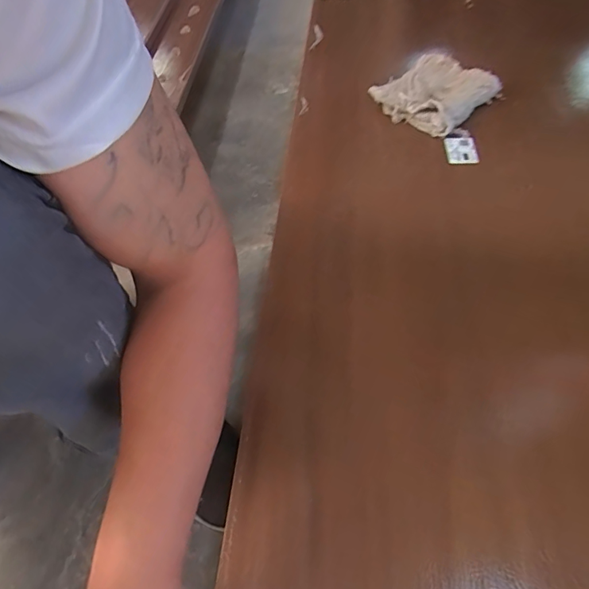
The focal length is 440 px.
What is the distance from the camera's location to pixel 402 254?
951 mm

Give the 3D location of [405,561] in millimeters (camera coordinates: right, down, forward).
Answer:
(90, 215, 351)

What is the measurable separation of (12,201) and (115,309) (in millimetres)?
104

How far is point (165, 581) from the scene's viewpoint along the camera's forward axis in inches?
10.98

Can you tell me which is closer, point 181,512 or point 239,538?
point 181,512

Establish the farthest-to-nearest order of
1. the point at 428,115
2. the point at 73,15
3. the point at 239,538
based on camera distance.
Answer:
the point at 428,115, the point at 239,538, the point at 73,15

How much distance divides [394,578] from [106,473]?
0.357m

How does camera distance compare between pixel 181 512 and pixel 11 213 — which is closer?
pixel 11 213

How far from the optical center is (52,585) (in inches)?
18.71

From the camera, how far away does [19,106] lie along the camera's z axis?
0.567 feet

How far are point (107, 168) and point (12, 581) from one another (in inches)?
20.28

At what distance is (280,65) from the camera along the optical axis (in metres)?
1.086

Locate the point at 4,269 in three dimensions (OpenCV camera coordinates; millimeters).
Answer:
(-121, -10, 183)

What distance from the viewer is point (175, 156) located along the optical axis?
0.253m

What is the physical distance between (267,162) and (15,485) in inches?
25.64

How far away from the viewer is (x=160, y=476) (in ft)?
0.947

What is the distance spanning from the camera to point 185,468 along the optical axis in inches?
11.51

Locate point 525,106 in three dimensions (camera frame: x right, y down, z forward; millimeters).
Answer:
(387, -315, 729)

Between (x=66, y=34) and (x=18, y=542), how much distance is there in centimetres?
56.4

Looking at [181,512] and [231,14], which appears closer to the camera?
[181,512]

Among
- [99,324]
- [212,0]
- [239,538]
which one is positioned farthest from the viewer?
[212,0]

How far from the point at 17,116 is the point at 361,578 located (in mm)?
387

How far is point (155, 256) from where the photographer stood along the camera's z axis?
0.264m
